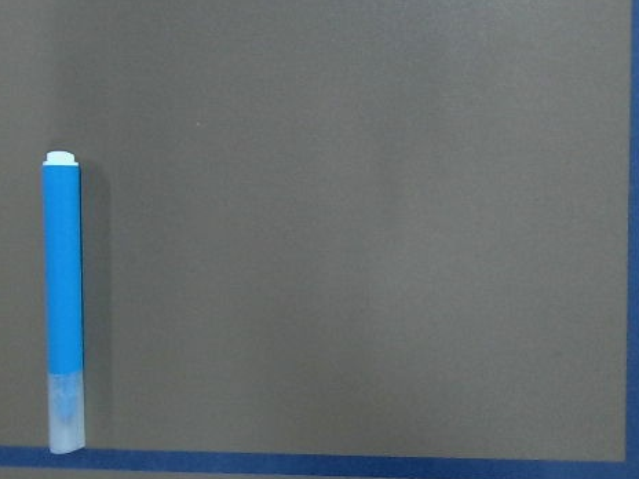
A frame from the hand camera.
Q1. In this picture, how far from the camera is the point at 489,109 (inches)?
A1. Around 10.9 inches.

Q2. What's the depth to the point at 478,8 (inches)?
A2. Around 10.8 inches.

Q3. What's the depth of the point at 240,28 in this frame (inches)?
A3. Around 11.1 inches.

Q4. distance camera the point at 446,29
Measure in inches.
A4. Around 10.8 inches.

Q5. How far back from the lens is the point at 541,164 (inches)?
A5. Around 10.9 inches.

Q6. Kindly provide the distance between the point at 274,269 and the point at 478,8. Measure in inches.
A6. Around 5.7 inches.

